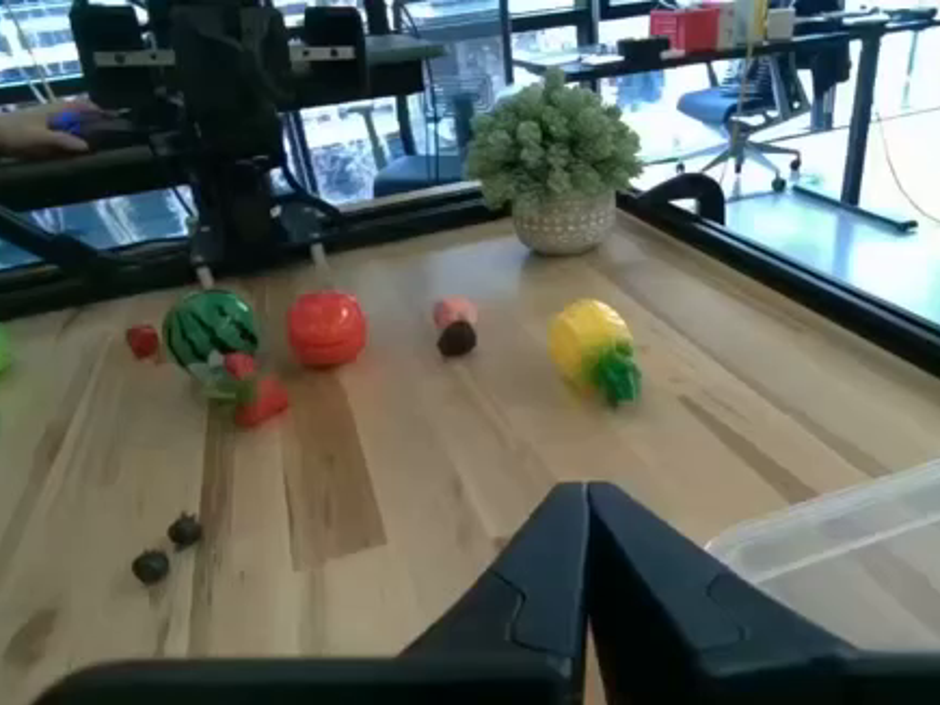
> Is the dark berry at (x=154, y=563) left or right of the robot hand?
From what I can see, left.
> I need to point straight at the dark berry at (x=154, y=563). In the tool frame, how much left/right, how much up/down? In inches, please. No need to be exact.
Shift 7 inches left and 5 inches down.
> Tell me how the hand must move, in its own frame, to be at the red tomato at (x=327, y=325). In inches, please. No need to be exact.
It's 6 inches left, 3 inches down and 14 inches forward in the gripper's frame.
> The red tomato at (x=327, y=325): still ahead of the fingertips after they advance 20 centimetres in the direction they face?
Yes
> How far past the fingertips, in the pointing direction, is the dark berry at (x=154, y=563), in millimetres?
That'd be 177 millimetres.
